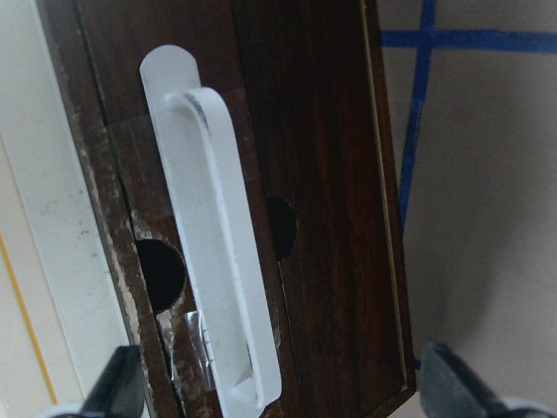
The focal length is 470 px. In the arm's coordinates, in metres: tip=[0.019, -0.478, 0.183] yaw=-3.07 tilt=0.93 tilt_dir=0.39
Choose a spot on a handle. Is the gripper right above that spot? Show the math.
Handle: at (214, 268)
Where the gripper would land: (538, 208)
Gap right in the picture ≈ -0.083 m
Gap up in the picture ≈ -0.015 m
Picture right, in the arm's axes = (cos(yaw), sin(yaw)) = (cos(-3.07), sin(-3.07)) = (-0.997, -0.072)
Picture up, in the arm's axes = (-sin(yaw), cos(yaw)) = (0.072, -0.997)
Move = gap right * picture right + gap up * picture up = -0.083 * (-0.997, -0.072) + (-0.015) * (0.072, -0.997) = (0.082, 0.021) m
Target = tip + move = (0.019, -0.478) + (0.082, 0.021) = (0.101, -0.457) m
Distance to move = sqrt(0.082^2 + 0.021^2) = 0.085 m
Lined up (within 0.02 m)? 0.085 >= 0.02, so no
